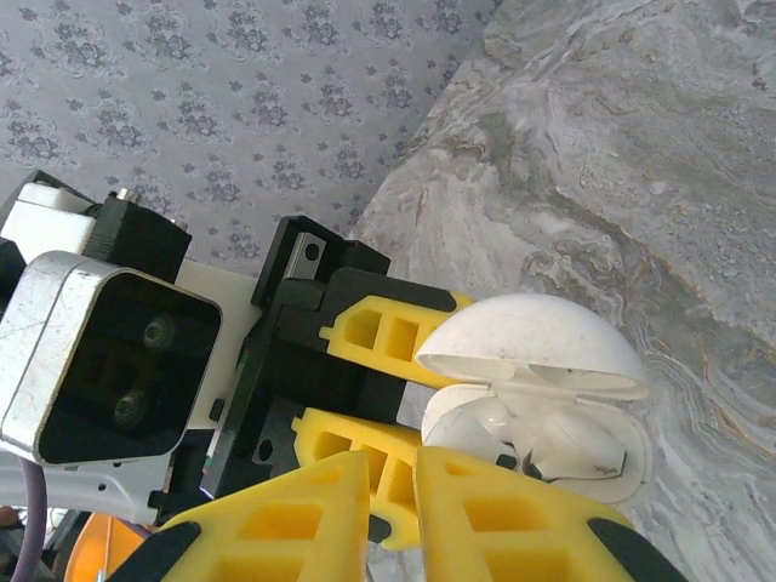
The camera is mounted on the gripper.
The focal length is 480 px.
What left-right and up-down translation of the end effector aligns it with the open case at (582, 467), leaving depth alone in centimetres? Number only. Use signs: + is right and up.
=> (+3.5, +0.5)
